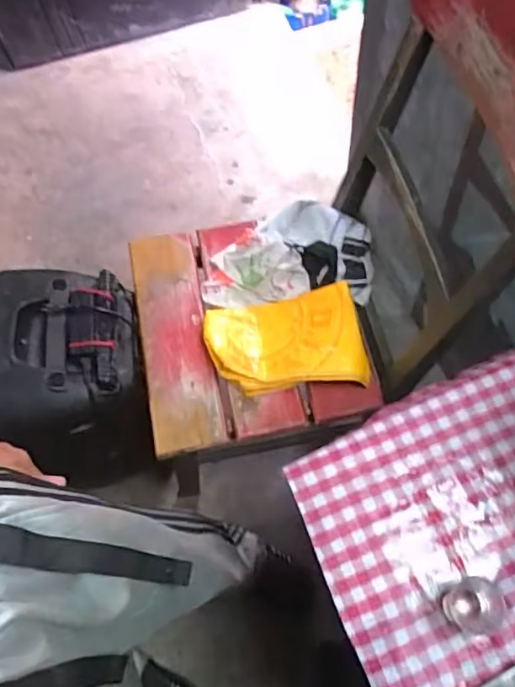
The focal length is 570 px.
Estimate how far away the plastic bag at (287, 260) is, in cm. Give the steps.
Opposite edges: (208, 259), (371, 258)
Real size ≈ 28.3 cm
Size in pixels = √((371 - 208)² + (259 - 258)²) = 163 px
Distance from the camera = focal length · real size / size in pixels = 570 · 28.3 / 163 = 99.0 cm
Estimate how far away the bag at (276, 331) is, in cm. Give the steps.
Opposite edges: (212, 362), (361, 331)
Real size ≈ 24.2 cm
Size in pixels = √((361 - 212)² + (362 - 331)²) = 152 px
Distance from the camera = focal length · real size / size in pixels = 570 · 24.2 / 152 = 90.8 cm
